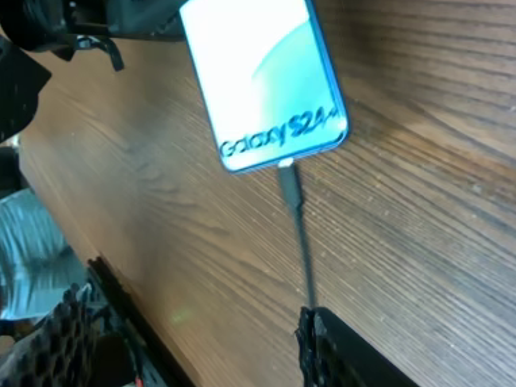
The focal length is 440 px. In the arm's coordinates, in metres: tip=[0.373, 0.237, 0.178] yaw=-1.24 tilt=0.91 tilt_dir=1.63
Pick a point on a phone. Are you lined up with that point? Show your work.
Phone: pixel (266, 76)
Where the gripper would land, going straight down: (507, 190)
Error right in the image ~ -0.080 m
Error up in the image ~ 0.052 m
Image right, in the arm's axes = (cos(yaw), sin(yaw)) = (cos(-1.24), sin(-1.24)) = (0.325, -0.946)
Image up, in the arm's axes = (-sin(yaw), cos(yaw)) = (0.946, 0.325)
Move = error right * image right + error up * image up = -0.080 * (0.325, -0.946) + 0.052 * (0.946, 0.325) = (0.023, 0.093) m
New position = tip + move = (0.373, 0.237) + (0.023, 0.093) = (0.396, 0.330) m
Distance to move = sqrt(0.023**2 + 0.093**2) = 0.096 m
Lined up (within 0.02 m)? 0.096 >= 0.02, so no
